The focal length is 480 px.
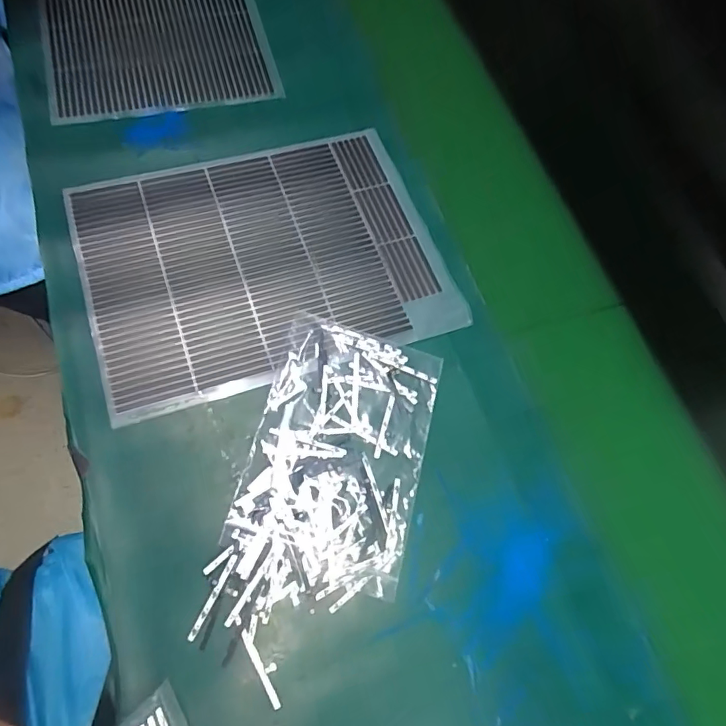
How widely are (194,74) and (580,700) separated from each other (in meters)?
0.756

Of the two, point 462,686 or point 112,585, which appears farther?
point 462,686

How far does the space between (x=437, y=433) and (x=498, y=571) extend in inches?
4.14

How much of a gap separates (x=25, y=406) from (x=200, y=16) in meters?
0.824

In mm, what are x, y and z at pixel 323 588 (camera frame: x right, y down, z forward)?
(-29, 153, 329)

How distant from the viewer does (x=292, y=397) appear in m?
0.369

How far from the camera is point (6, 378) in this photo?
94.5 cm

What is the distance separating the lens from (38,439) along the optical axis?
91.9 cm

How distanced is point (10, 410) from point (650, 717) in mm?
1110

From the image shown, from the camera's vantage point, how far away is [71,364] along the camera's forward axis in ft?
1.164

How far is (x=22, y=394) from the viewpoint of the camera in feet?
3.100

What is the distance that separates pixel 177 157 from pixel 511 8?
0.904m

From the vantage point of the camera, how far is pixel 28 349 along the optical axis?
3.138 feet

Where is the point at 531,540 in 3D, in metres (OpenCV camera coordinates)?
(0.119, 0.130, 0.377)

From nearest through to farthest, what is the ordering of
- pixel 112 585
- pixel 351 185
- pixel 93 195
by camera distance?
1. pixel 112 585
2. pixel 93 195
3. pixel 351 185

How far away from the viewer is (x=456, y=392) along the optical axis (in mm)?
410

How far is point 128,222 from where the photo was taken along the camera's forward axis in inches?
16.23

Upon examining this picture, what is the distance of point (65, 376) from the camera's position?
0.350 metres

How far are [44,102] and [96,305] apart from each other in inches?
8.77

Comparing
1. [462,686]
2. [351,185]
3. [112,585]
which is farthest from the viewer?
[351,185]

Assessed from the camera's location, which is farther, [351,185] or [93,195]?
[351,185]

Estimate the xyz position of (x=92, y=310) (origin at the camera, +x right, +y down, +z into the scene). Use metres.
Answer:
(-0.223, -0.043, 0.369)
